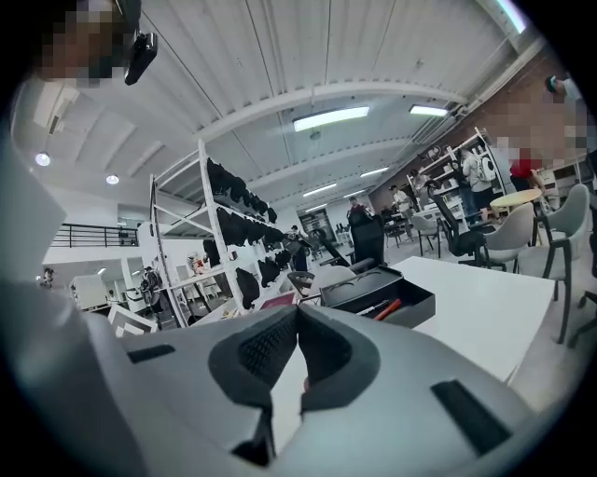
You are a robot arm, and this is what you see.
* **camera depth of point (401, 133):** 2.80 meters
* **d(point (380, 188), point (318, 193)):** 2.19 meters
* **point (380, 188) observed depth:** 4.37 meters
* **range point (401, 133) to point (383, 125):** 0.99 meters
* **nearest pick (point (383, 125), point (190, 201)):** Point (190, 201)
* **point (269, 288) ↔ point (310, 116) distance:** 2.15 meters
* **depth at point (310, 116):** 1.53 meters
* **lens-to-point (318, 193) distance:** 4.57 meters
